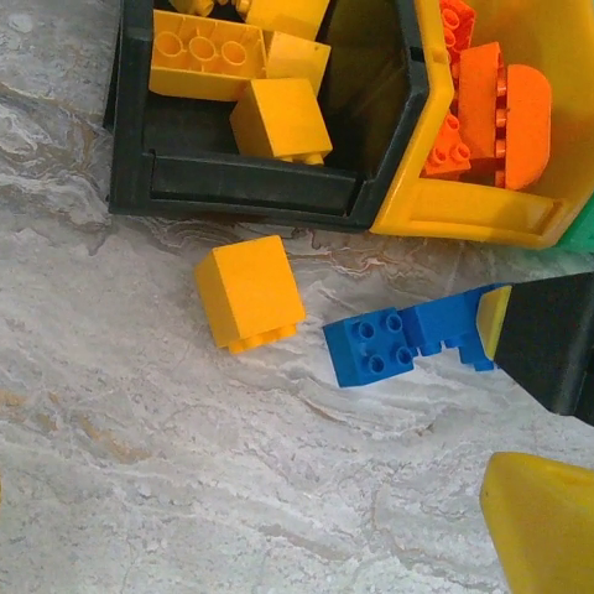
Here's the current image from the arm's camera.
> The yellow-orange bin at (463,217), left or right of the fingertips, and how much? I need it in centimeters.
11.1cm right
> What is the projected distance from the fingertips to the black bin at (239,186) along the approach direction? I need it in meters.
roughly 0.132m
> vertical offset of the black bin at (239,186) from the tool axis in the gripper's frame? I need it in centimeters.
2.7cm up
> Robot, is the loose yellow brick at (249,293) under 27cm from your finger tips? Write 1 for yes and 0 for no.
1
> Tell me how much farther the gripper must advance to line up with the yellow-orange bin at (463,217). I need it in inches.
roughly 6.5in
